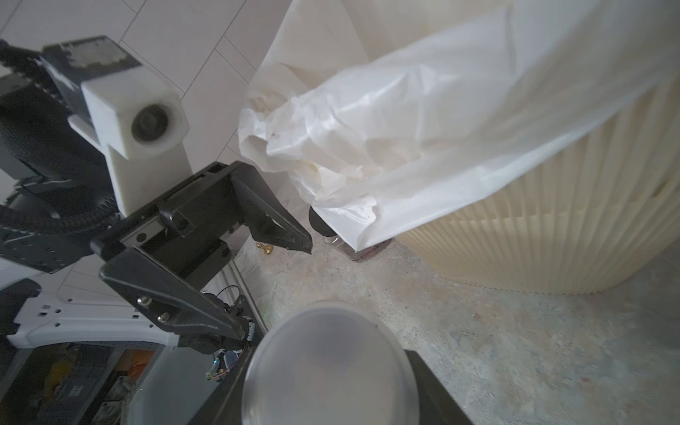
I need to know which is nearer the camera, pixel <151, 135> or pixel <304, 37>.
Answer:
pixel <151, 135>
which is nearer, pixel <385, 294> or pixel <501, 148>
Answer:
pixel <501, 148>
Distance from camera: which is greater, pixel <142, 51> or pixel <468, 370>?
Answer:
pixel <142, 51>
